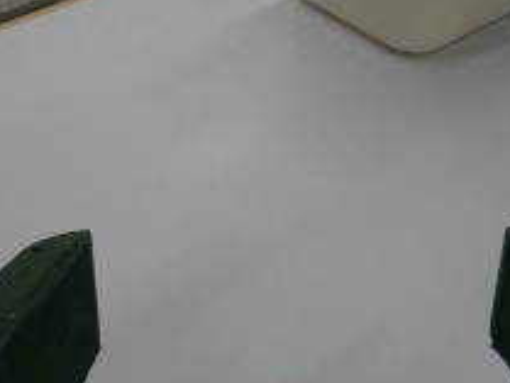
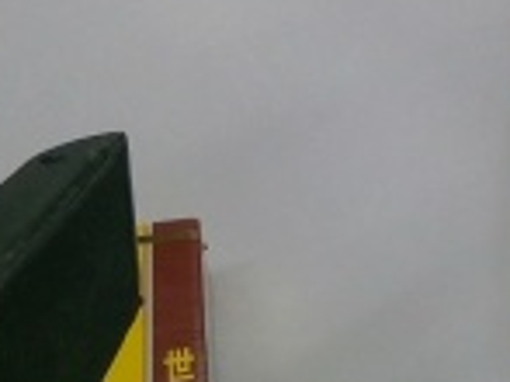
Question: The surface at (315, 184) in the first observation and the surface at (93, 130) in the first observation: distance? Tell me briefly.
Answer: Roughly 5.3 inches in a straight line.

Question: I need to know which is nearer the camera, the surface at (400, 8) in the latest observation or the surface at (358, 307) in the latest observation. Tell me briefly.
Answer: The surface at (358, 307) in the latest observation.

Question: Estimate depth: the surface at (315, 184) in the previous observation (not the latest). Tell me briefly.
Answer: Maybe 9.7 inches.

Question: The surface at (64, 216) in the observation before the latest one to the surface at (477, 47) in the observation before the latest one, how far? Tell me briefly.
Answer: Looks like 9.6 inches.

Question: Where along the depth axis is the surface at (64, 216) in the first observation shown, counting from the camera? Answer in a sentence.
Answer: It's roughly 9.9 inches from the lens.

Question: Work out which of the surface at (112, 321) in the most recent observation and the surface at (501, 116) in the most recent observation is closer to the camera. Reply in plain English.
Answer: The surface at (112, 321) in the most recent observation, by the look of it.

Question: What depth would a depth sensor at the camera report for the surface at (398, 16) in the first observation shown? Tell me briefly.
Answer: Estimated at 11.7 inches.

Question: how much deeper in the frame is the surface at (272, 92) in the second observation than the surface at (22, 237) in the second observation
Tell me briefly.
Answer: Roughly 6.2 inches farther from the camera.

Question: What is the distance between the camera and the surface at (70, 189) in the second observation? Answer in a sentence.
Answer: I'd say 3.3 inches.

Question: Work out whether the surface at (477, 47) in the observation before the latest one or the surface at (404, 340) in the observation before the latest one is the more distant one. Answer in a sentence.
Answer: It would be the surface at (477, 47) in the observation before the latest one.

